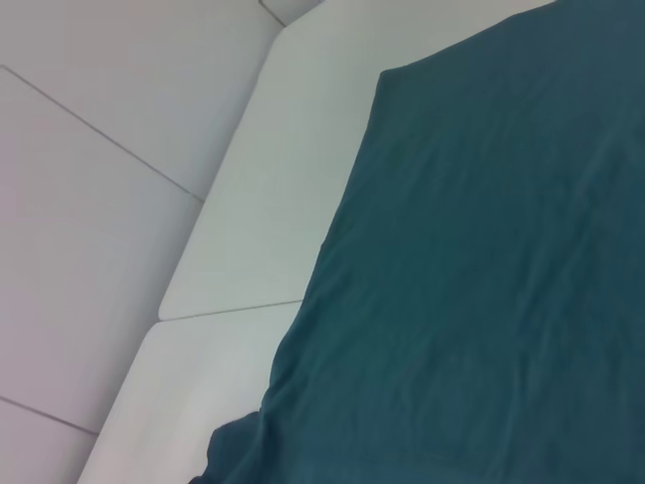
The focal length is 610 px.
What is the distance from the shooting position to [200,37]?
3.380ft

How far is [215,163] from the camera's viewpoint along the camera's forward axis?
40.42 inches

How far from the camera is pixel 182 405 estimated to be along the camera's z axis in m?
0.695

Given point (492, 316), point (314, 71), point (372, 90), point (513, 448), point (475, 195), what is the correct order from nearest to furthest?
point (513, 448), point (492, 316), point (475, 195), point (372, 90), point (314, 71)

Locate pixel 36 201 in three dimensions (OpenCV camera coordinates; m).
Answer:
(-0.396, -0.058, 0.836)

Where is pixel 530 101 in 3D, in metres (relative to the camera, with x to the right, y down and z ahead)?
(0.177, -0.125, 0.540)

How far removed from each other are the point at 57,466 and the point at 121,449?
0.409 ft

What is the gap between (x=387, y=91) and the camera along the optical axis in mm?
721

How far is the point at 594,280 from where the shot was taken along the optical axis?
40.3 cm

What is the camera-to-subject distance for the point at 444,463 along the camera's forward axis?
41.1 centimetres

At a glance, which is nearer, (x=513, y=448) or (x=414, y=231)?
(x=513, y=448)

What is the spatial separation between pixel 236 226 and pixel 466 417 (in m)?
0.502

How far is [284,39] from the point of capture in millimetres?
1097

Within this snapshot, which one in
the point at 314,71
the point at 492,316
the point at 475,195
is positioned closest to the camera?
the point at 492,316

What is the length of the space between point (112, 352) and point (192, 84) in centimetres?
45.0

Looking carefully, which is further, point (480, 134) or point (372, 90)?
point (372, 90)

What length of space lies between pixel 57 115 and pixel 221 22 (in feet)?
1.116

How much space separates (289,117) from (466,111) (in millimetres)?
366

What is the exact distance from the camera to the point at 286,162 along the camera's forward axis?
2.744ft

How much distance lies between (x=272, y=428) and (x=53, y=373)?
1.376 ft

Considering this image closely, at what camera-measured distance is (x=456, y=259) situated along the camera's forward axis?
0.503 m

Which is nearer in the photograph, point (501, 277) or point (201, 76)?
point (501, 277)

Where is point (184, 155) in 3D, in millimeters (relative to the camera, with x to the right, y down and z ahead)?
(-234, -143, 993)
